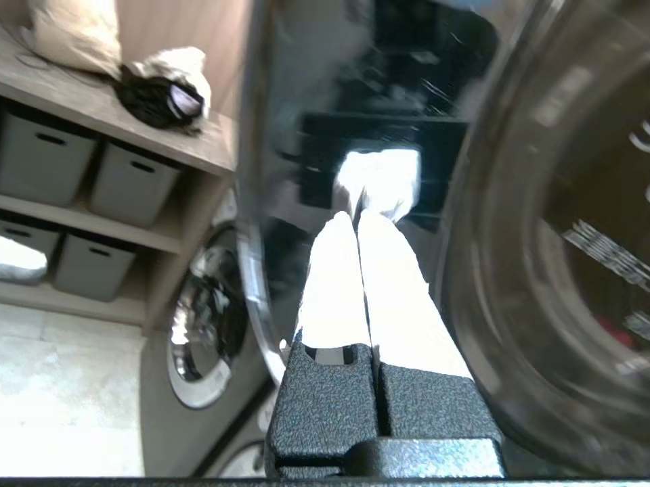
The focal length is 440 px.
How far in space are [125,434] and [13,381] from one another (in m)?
0.41

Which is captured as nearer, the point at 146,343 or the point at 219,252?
the point at 219,252

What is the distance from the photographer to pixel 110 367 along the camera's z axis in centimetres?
166.1

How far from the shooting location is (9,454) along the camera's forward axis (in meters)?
1.27

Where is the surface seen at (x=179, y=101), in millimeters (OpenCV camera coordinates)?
(-481, -470, 1447)

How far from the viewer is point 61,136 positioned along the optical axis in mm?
1361

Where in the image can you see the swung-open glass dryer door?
(596,257)

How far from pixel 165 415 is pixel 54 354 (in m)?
0.57

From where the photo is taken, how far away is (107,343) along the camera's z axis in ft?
5.71

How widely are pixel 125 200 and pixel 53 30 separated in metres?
0.56

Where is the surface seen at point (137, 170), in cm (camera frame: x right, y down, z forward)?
(-64.1, -25.1, 149.5)

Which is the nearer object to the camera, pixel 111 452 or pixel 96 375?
pixel 111 452

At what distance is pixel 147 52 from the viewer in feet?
4.86

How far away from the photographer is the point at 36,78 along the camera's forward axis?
1.21 metres

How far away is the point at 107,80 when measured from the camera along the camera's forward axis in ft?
4.80

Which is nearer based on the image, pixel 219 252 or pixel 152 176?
pixel 219 252

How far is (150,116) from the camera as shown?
1431 millimetres

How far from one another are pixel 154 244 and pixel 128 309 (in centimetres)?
39.2
